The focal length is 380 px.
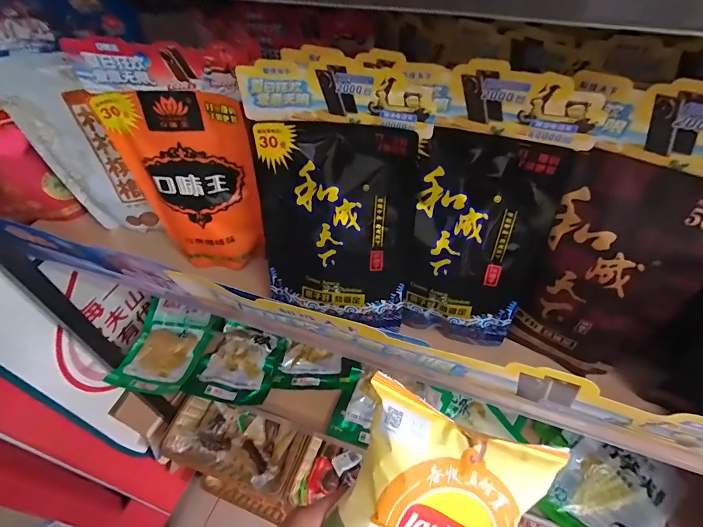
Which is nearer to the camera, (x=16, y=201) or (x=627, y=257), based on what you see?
(x=627, y=257)

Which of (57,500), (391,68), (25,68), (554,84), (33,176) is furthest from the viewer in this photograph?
(57,500)

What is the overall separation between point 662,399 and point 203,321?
2.482 ft

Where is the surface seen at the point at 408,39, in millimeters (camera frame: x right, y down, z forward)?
(49, -193, 324)

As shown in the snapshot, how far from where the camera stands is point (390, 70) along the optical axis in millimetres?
269

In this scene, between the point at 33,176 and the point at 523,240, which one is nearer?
the point at 523,240

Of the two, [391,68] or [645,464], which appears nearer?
[391,68]

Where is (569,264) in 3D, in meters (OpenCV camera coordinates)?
(0.180, 0.001, 0.311)

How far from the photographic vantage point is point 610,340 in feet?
1.09

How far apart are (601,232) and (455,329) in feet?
0.52

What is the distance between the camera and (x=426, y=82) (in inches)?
10.54

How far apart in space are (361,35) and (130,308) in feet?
2.42

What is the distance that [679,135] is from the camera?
0.23 meters

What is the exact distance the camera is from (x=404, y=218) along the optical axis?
0.35 m

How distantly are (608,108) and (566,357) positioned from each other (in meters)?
0.23

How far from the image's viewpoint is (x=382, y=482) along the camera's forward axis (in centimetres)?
27.4

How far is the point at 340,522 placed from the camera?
29.1 cm

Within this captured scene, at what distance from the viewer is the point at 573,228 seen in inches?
11.59

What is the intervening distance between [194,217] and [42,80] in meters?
0.20

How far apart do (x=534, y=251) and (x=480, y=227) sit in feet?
0.18

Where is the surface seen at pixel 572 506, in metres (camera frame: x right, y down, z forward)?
(0.341, 0.374, 0.581)

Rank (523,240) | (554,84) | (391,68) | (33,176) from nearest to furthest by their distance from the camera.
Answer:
(554,84), (391,68), (523,240), (33,176)

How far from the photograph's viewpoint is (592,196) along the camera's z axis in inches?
10.84
